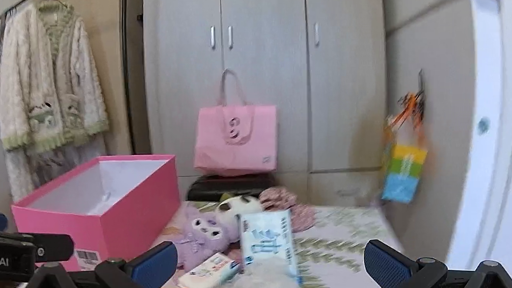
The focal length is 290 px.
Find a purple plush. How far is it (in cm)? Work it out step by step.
Location: (205, 236)
Opposite edges: (182, 236), (225, 249)
Size in pixels = √((225 − 182)² + (249 − 236)²) = 45 px
Actual size ≈ 6.6 cm
Depth = focal length × actual size / size in pixels = 290 × 6.6 / 45 = 42.5 cm
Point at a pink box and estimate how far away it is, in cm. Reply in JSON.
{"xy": [112, 189], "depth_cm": 60.5}
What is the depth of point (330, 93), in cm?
117.6
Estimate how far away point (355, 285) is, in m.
0.351
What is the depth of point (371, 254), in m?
0.120
